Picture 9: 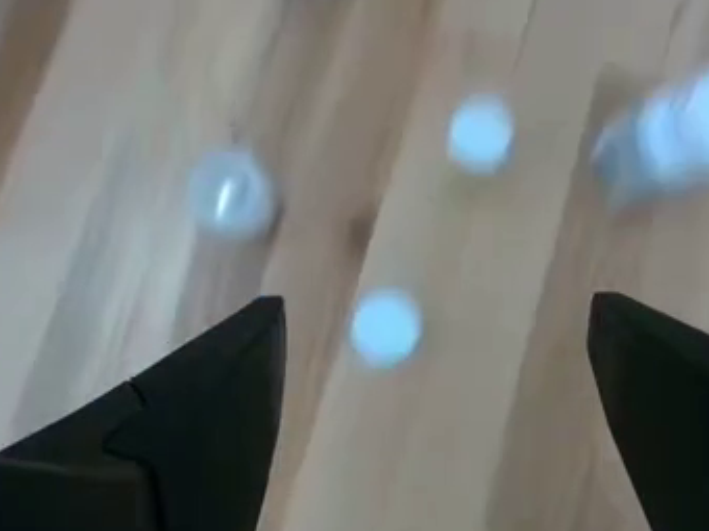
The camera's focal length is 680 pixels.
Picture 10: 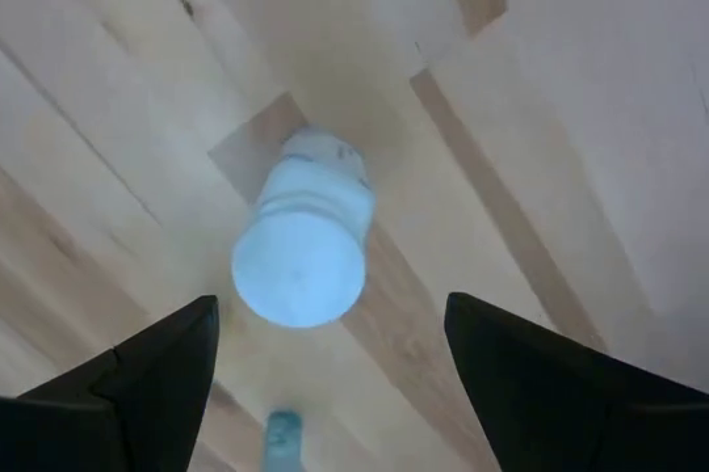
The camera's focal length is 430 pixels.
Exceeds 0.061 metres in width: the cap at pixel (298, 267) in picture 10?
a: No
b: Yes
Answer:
a
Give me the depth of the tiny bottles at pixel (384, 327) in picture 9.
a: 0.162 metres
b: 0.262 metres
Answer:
b
